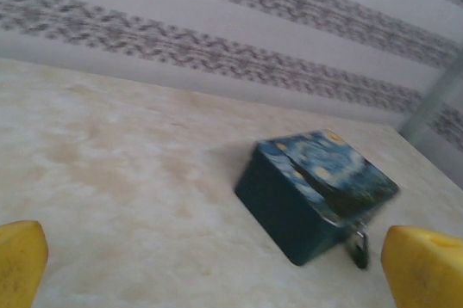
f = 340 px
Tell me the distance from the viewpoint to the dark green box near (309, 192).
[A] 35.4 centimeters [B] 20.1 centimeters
A
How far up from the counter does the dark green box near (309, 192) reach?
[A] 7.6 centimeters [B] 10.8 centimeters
A
